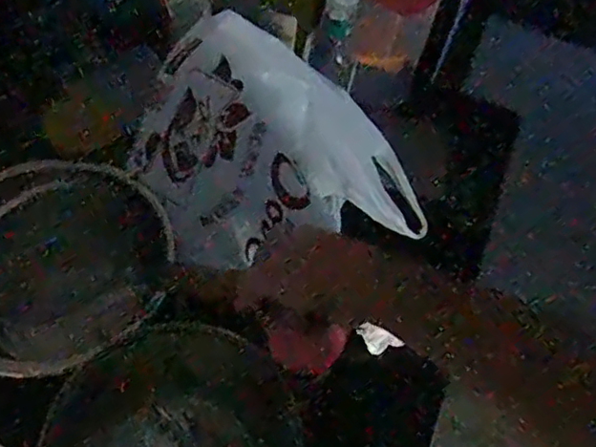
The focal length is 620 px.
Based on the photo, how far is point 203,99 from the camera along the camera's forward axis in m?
0.73

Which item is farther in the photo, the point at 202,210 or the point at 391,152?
the point at 391,152

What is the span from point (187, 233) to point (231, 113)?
0.15 m

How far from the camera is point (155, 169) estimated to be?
0.74m

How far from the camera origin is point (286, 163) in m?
0.76

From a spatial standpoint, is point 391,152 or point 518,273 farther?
point 391,152

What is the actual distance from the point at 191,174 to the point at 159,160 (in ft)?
0.14

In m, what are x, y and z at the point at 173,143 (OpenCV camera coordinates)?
(-0.150, -0.096, 0.735)

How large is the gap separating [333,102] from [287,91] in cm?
6.4

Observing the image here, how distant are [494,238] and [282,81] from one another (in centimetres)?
31.8

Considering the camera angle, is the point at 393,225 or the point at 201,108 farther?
the point at 393,225

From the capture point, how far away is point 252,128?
0.74 m

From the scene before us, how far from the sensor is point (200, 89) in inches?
29.02

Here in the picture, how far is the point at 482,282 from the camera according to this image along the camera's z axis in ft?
2.55

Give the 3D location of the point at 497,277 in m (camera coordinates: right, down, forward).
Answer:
(0.237, 0.064, 0.760)

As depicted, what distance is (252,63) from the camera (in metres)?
0.75

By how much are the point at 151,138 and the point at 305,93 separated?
0.20m

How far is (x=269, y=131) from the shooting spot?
750 mm

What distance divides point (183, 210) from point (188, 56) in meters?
0.19

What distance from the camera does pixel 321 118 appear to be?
78.0 cm

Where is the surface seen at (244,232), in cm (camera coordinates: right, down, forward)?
(-6.4, 1.1, 74.2)
